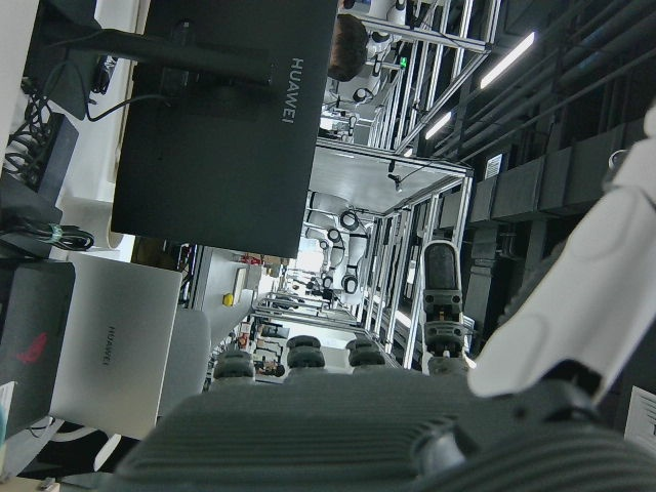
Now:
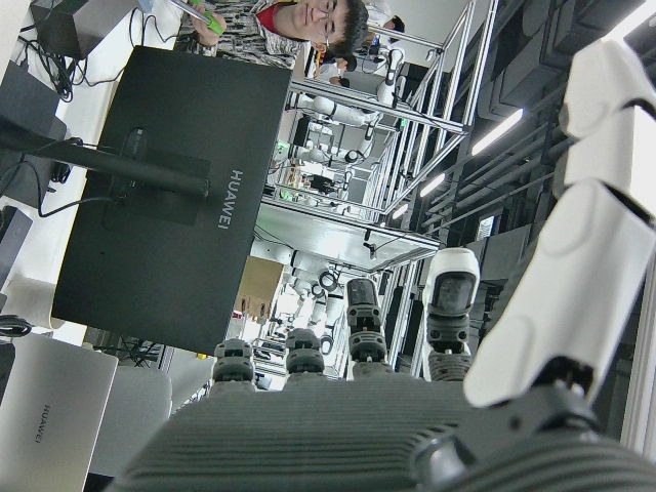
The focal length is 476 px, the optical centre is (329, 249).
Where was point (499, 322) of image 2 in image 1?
on the gripper
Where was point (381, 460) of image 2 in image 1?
moved
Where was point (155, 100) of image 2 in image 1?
out of view
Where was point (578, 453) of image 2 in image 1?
on the gripper
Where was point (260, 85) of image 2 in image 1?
out of view
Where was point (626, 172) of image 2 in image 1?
out of view
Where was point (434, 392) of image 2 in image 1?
on the gripper
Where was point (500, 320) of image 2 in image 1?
on the gripper
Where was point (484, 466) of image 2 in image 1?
on the gripper
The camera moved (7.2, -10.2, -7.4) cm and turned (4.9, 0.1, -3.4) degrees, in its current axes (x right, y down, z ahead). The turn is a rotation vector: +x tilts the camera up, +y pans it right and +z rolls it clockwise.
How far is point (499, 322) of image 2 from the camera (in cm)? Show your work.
Match in image 1: it moves with the camera, so can't triangulate
Estimated depth ≈ 9.9 cm
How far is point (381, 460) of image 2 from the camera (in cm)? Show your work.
Match in image 1: it moved, so can't triangulate
Estimated depth ≈ 10.0 cm
